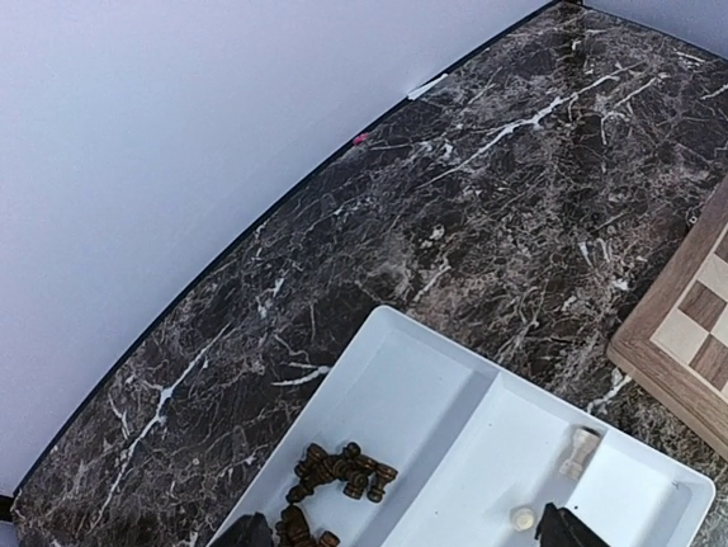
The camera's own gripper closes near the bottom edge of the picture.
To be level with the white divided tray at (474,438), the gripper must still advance sixteen centimetres.
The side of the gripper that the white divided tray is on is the right.
